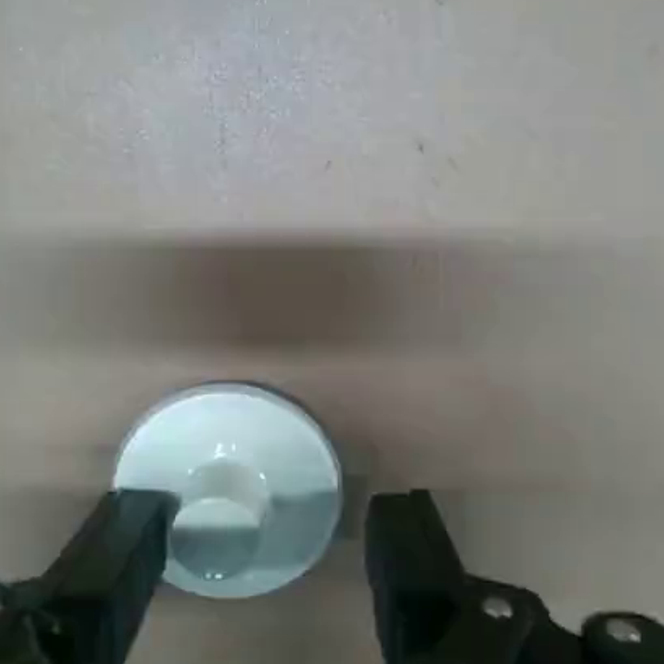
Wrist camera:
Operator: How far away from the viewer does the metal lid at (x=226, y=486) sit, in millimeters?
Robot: From where the picture was taken, the metal lid at (x=226, y=486) is about 148 mm away.
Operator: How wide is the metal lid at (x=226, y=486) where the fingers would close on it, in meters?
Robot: The width of the metal lid at (x=226, y=486) is 0.042 m.
